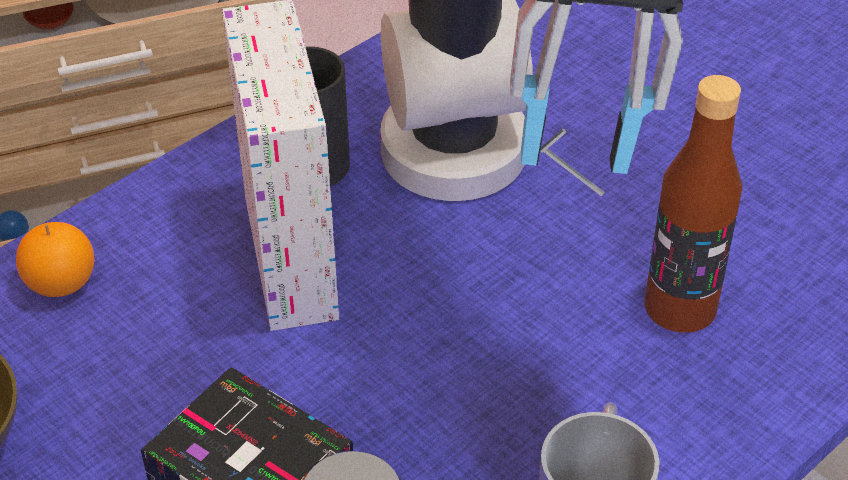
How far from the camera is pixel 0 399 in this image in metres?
1.109

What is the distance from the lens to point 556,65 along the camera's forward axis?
1.430 meters

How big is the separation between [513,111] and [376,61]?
21.7 cm

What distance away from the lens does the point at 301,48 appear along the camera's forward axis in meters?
1.108

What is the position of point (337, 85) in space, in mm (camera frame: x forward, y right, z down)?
(1240, -74, -132)

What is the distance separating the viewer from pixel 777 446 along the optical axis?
110.3cm

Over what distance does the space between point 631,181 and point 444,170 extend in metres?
0.174

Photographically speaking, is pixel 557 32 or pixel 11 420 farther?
pixel 11 420

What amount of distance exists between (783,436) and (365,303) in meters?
0.351

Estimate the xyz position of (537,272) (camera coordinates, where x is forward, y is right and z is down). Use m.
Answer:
(1.232, 0.096, 0.028)

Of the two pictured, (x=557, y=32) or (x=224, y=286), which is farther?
(x=224, y=286)

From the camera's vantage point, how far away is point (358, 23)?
293.6cm

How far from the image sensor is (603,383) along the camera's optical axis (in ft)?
3.762

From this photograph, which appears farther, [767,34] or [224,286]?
[767,34]

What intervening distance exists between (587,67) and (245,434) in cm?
59.3

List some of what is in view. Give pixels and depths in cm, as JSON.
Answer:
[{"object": "box", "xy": [283, 162], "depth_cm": 106.2}, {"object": "mug", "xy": [598, 449], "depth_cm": 101.2}]

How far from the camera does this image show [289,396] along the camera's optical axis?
1.139 metres

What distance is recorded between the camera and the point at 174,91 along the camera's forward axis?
2.409 metres
